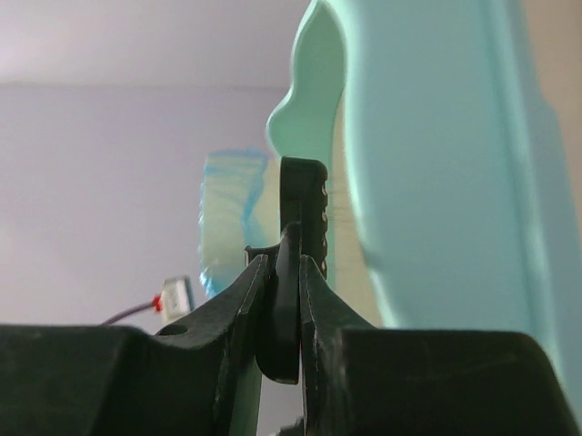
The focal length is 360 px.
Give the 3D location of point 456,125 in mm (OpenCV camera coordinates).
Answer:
(70, -40, 156)

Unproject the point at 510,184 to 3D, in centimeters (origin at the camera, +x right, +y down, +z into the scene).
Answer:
(9.0, -1.3, 15.0)

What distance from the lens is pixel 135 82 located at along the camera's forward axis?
888 millimetres

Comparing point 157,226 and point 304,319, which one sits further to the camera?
point 157,226

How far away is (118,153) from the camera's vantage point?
869mm

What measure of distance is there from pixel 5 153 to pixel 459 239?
1029 millimetres

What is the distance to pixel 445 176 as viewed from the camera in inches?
6.08

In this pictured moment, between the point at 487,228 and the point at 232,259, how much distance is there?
385mm

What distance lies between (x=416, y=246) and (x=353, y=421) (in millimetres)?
132

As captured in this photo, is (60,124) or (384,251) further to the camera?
(60,124)

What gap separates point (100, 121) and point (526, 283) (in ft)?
3.187

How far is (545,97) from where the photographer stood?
0.149m

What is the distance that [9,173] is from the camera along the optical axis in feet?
2.703

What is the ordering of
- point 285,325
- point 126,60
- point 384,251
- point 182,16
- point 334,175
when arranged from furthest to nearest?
point 126,60
point 182,16
point 334,175
point 384,251
point 285,325

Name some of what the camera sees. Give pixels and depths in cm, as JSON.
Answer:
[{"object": "scoop handle", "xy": [289, 327], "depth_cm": 10.9}]

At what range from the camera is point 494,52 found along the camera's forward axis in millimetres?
159

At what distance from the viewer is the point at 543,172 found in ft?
0.477

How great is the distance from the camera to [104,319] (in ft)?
2.635
